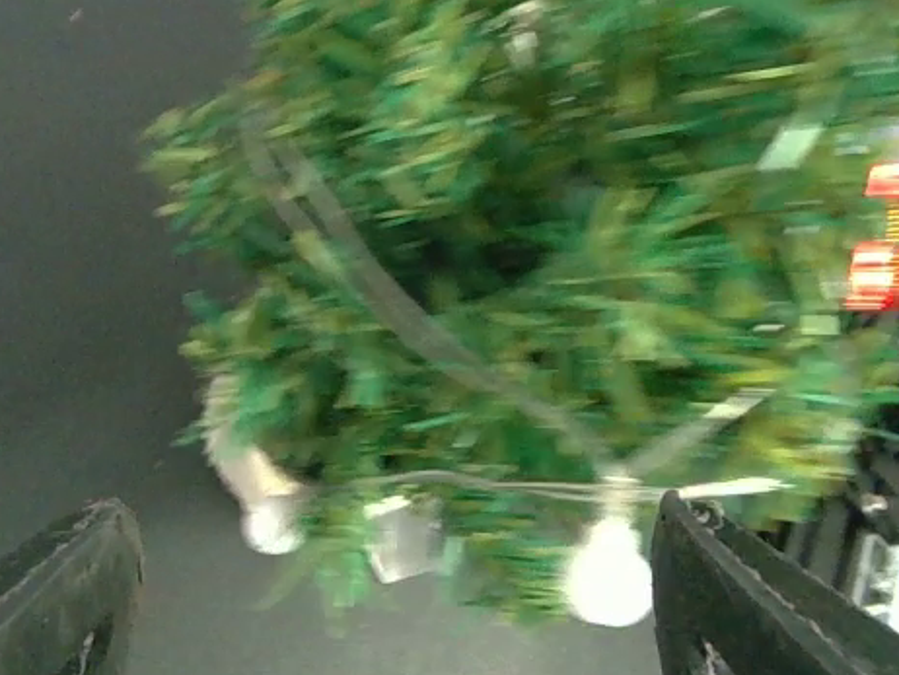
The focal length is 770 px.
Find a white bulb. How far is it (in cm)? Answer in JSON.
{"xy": [610, 584], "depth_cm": 14.2}
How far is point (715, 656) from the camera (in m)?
0.080
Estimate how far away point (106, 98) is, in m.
0.393
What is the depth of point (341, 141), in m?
0.161
